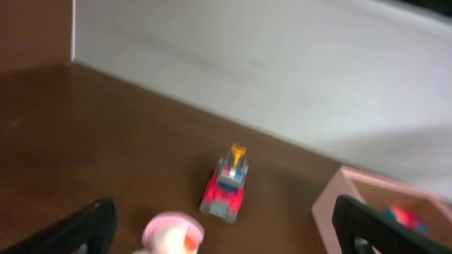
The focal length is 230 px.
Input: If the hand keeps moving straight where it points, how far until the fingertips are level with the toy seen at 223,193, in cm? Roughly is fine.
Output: 19cm
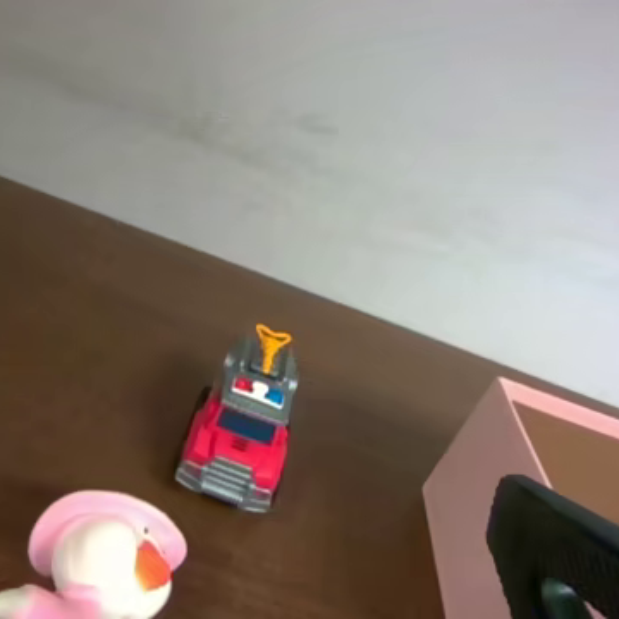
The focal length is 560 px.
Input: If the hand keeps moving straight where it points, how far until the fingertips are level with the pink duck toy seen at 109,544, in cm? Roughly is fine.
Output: 9cm
